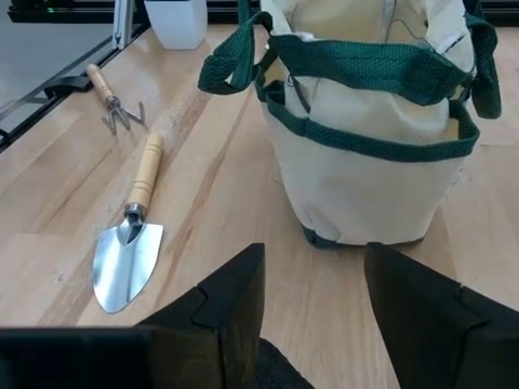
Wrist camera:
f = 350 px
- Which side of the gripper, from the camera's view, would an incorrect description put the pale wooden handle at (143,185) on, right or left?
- Right.
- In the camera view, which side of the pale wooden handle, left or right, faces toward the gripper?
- Right.
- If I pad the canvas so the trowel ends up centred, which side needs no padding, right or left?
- Right.
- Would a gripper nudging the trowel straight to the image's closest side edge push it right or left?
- Left.
